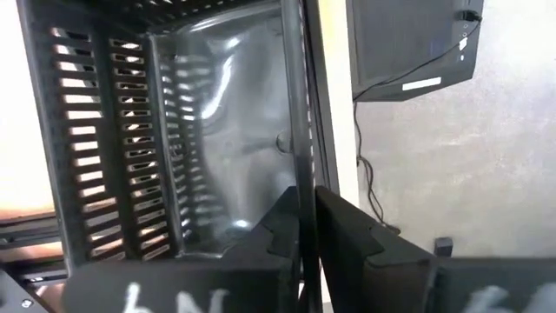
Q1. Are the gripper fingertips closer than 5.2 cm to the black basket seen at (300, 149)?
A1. Yes.

